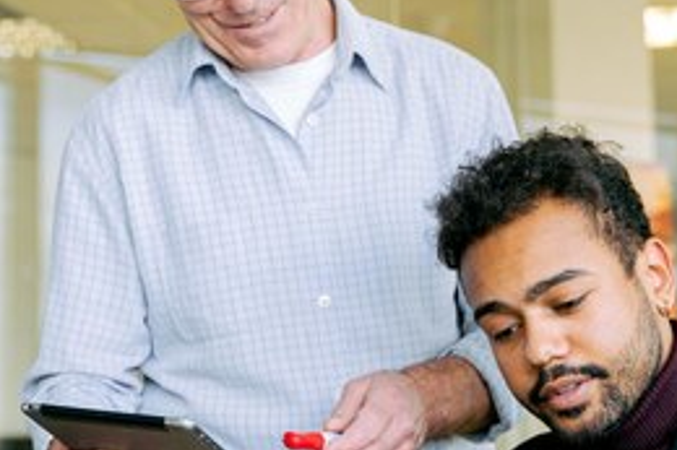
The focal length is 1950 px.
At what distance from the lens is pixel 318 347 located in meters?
2.13

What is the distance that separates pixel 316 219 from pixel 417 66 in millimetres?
229

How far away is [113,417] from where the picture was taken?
1.55 metres

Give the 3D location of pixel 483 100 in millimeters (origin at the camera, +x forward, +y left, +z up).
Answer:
(2270, -168, 145)

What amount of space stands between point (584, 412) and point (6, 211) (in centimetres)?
353

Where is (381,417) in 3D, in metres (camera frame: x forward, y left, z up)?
(1.84, -0.04, -0.18)

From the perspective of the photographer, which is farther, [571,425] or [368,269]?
[368,269]

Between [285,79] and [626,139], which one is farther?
[626,139]

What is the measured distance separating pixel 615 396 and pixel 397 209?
54cm

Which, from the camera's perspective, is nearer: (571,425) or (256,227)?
(571,425)

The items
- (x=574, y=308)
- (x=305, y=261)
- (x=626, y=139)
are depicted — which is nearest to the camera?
(x=574, y=308)

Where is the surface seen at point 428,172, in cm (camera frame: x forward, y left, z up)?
(222, -10, 6)

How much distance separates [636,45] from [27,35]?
5.38ft

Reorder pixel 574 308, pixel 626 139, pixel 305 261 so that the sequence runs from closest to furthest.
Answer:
pixel 574 308 → pixel 305 261 → pixel 626 139

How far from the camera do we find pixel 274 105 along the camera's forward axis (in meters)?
2.22

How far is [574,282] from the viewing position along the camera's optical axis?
5.60 feet

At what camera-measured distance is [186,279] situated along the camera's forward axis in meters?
2.15

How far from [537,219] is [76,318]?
1.99 feet

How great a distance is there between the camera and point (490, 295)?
1.73m

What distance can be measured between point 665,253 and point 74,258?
26.9 inches

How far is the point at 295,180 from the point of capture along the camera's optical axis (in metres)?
2.18

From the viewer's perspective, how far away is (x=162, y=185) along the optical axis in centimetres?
217

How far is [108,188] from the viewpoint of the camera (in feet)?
7.15
